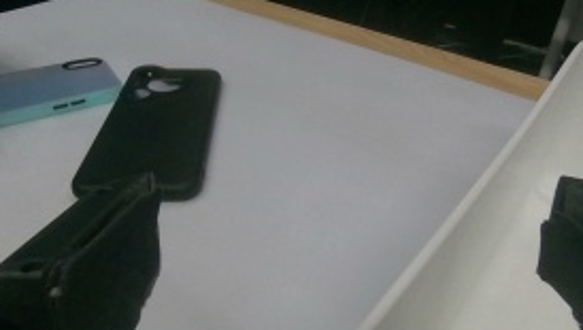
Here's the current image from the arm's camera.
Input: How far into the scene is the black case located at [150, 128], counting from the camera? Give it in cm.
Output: approx. 33 centimetres
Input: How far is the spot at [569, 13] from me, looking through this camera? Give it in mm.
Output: approx. 1447 millimetres
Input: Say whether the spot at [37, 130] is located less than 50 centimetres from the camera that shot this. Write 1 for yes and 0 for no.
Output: 1
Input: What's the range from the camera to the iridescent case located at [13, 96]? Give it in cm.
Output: approx. 36 centimetres
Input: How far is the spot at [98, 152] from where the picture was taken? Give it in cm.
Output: approx. 31 centimetres
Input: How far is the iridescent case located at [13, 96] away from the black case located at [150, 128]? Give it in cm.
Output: approx. 12 centimetres
